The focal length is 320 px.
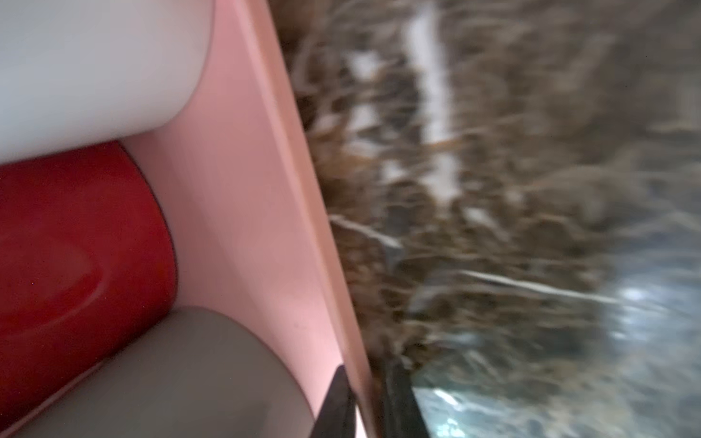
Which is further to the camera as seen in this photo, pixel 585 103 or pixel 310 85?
pixel 310 85

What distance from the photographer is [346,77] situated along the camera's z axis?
6.9 cm

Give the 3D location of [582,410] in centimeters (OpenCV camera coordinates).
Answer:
(5.5, 4.2, 7.6)

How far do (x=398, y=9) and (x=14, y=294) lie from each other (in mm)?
103

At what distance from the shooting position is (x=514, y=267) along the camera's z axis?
7.0cm

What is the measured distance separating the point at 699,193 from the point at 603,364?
3.9 cm

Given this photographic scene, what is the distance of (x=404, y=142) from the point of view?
0.226 ft

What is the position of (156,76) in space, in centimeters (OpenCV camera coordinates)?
(-4.4, -3.0, 7.3)

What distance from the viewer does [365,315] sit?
0.094 m

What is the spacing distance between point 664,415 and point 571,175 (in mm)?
55

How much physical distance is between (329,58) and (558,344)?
79mm

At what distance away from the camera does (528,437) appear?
0.086m

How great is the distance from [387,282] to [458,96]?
4.7 cm

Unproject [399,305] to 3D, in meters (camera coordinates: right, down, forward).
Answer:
(0.013, 0.021, 0.087)

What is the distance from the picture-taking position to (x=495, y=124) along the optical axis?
6.0cm

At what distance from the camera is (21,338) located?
0.081m

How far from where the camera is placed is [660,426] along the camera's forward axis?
69 mm

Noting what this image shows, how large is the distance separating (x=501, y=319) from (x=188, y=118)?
0.095 m

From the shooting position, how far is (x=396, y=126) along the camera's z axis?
0.068 m

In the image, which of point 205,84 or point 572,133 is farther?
point 205,84

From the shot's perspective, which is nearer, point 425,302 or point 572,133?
point 572,133
